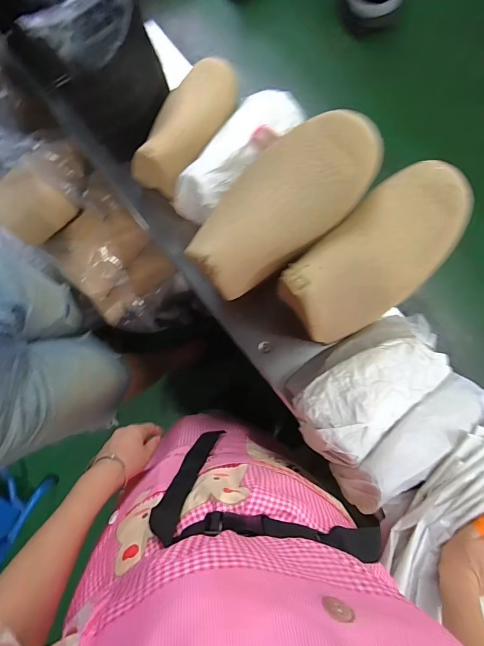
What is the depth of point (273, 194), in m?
0.33
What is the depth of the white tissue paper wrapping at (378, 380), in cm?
52.1
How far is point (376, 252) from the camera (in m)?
0.36
